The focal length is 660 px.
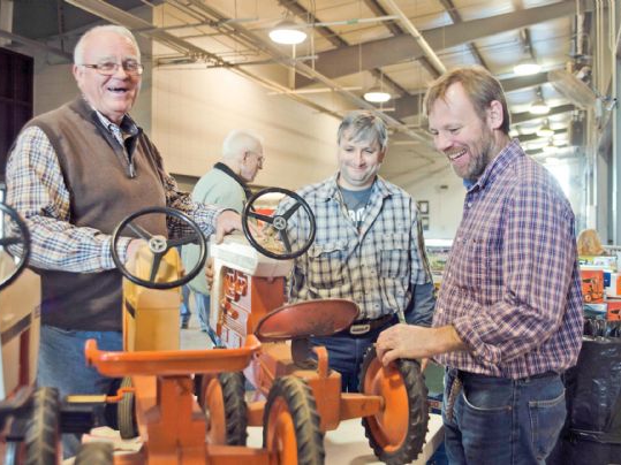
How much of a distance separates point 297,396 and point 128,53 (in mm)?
998

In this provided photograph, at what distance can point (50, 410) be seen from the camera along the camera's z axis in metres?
1.04

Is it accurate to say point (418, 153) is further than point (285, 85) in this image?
Yes

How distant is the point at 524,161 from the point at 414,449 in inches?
28.5

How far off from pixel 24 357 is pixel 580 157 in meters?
20.5

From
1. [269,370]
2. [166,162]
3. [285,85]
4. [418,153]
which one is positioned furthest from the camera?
[418,153]

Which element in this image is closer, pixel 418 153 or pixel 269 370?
pixel 269 370

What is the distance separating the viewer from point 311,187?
240cm

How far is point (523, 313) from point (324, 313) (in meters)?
0.46

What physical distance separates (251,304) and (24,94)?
8.51m

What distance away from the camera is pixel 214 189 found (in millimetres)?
3886

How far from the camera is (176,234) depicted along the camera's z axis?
2.02m

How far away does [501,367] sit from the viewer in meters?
1.55

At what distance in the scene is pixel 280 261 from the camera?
1.81 metres

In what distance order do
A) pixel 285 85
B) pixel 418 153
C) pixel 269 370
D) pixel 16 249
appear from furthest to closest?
pixel 418 153 > pixel 285 85 > pixel 269 370 > pixel 16 249

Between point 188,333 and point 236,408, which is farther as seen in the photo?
point 188,333

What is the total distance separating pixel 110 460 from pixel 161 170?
1120 millimetres

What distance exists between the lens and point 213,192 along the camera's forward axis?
3.88 meters

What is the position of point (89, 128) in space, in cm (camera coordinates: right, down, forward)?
(-57, -27, 170)

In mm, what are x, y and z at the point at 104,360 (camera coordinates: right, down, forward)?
(-331, 206, 1057)

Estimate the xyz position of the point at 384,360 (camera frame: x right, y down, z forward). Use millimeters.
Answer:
(180, 314, 1607)

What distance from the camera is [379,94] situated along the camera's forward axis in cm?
1190

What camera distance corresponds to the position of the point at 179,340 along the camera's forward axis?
51.4 inches
